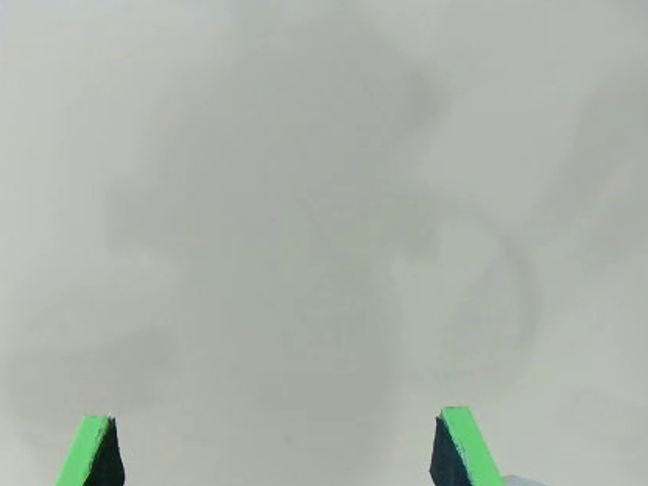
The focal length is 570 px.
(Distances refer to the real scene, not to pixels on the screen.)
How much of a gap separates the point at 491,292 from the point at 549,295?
1.19 inches

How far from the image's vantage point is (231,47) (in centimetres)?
26.9

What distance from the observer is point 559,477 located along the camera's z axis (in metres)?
0.263

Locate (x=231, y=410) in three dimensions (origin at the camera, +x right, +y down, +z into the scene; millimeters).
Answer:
(-46, 83, 270)

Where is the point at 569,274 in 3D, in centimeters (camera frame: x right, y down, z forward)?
(12.2, 1.5, 26.2)

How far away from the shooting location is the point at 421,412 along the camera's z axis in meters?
0.266

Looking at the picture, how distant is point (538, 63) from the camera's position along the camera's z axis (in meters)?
0.261

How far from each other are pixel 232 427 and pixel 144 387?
5.0cm

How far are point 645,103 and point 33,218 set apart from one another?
330 millimetres

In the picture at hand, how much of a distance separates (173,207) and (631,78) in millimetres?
246

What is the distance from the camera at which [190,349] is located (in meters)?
0.271

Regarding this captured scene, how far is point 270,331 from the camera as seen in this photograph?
0.269 m

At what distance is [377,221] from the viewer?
0.874 ft

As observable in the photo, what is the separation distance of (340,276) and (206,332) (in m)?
0.071

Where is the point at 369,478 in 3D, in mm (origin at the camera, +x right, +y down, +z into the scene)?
(25, 118, 268)

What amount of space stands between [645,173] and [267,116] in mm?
195

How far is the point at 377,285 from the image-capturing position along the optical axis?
26.7 cm

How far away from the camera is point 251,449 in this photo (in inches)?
10.64
